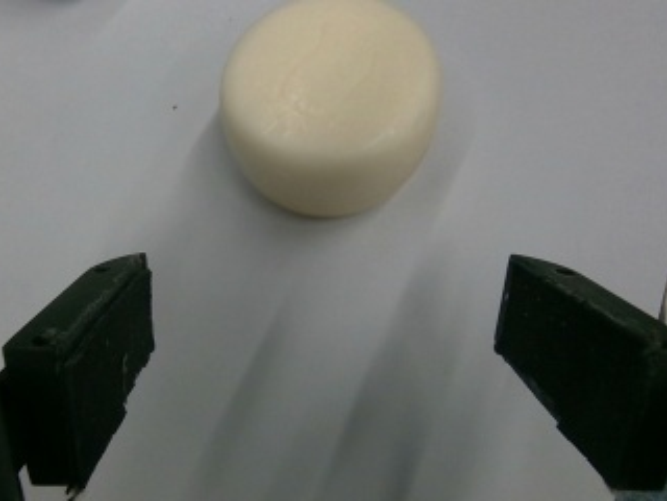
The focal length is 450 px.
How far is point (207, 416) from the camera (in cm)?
13.7
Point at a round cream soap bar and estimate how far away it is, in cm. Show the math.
Location: (330, 82)
Endpoints: (221, 108), (436, 108)
Span in the image = 436 - 221 = 215 px
Physical span ~ 6.1 cm
Depth = focal length * physical span / span in the image = 450 * 6.1 / 215 = 12.8 cm
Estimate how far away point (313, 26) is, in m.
0.14
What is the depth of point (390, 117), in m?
0.12
